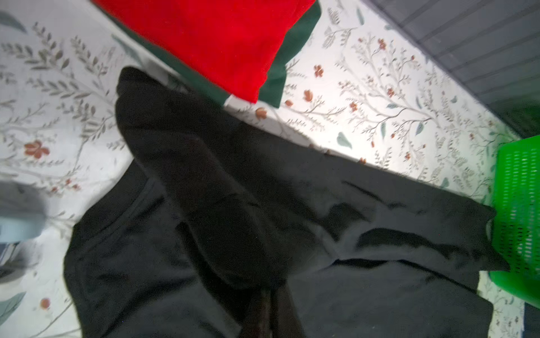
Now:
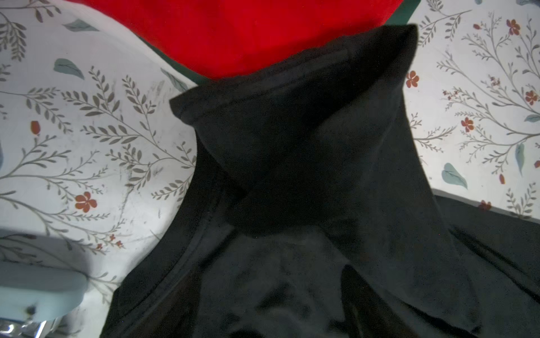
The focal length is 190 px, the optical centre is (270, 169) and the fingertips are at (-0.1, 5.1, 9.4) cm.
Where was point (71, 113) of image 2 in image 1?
[14, 65]
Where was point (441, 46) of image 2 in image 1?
[338, 50]
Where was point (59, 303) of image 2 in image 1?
[23, 228]
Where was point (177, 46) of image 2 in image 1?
[134, 18]
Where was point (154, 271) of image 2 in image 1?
[114, 206]
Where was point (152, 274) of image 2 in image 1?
[113, 208]
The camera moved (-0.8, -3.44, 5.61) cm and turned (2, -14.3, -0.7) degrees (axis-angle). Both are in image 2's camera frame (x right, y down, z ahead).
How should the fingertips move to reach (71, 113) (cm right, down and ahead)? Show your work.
Same point in image 1: (14, 65)
Lens distortion: small
With the camera's turn undone = (14, 65) rotated by (-2, 14.3, 0.7) degrees = (119, 94)
Shift in x = 119 - 71 = 48 px
Pixels from centre = 119 - 270 = -151 px
Depth = (focal length * move right - pixels from centre * move ahead) / shift = (190 * (-0.8) - (-151) * 5.61) / 48 = (-152 - (-847.11)) / 48 = 695.11 / 48 = 14.5 cm
Right of the camera ~ -15.3 cm
Down from the camera ~ -4.0 cm
Offset = (right, down, depth) - fingertips = (-15.3, -4.0, 14.5) - (-0.1, 5.1, 9.4) = (-15.2, -9.1, 5.1) cm
Between the fingers? no
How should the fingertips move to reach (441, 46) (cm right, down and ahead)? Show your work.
Same point in image 1: (338, 50)
Lens distortion: small
With the camera's turn undone = (338, 50) rotated by (-2, 14.3, 0.7) degrees = (397, 45)
Shift in x = 397 - 441 = -44 px
Pixels from centre = 397 - 270 = 127 px
Depth = (focal length * move right - pixels from centre * move ahead) / shift = (190 * (-0.8) - 127 * 5.61) / (-44) = (-152 - 712.47) / (-44) = -864.47 / (-44) = 19.6 cm
Right of the camera ~ 17.8 cm
Down from the camera ~ -11.9 cm
Offset = (right, down, depth) - fingertips = (17.8, -11.9, 19.6) - (-0.1, 5.1, 9.4) = (17.9, -17.0, 10.2) cm
Between the fingers? no
